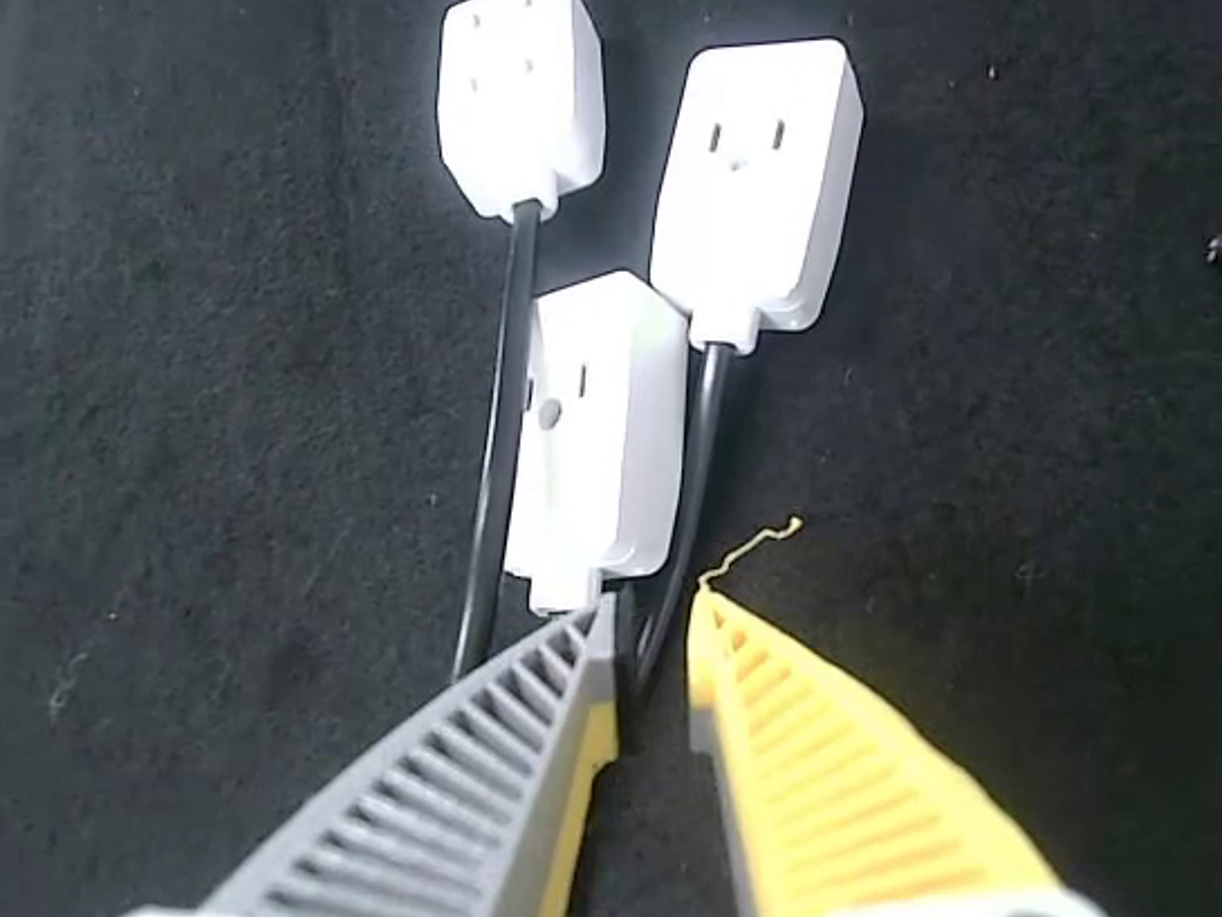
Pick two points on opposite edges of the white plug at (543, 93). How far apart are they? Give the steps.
Physical size: about 3.2 cm
Edges: (438, 103), (601, 88)
Size in the image = sqrt((601 - 438)^2 + (103 - 88)^2) = 164 px
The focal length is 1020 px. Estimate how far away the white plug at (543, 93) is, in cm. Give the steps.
Depth = focal length * physical size / size in the image = 1020 * 3.2 / 164 = 19.9 cm
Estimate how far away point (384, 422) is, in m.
0.203
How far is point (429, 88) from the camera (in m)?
0.231
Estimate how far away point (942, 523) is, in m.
0.161
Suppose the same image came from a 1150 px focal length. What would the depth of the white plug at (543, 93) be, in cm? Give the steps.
Depth = focal length * physical size / size in the image = 1150 * 3.2 / 164 = 22.4 cm
